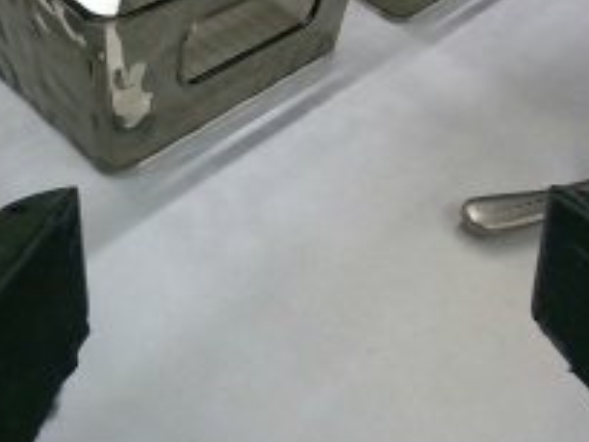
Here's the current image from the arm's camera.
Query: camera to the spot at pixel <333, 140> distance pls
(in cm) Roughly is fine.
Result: The camera is 29 cm from the spot at pixel <333, 140>.
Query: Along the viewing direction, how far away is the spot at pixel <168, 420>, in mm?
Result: 198 mm or so.
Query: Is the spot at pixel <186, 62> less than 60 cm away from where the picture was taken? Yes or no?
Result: Yes.
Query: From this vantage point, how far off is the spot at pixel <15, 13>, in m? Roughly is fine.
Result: It's 0.23 m away.
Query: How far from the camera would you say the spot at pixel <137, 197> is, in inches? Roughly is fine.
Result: Somewhere near 10 in.
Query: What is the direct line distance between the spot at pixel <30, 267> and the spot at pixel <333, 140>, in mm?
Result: Roughly 223 mm in a straight line.
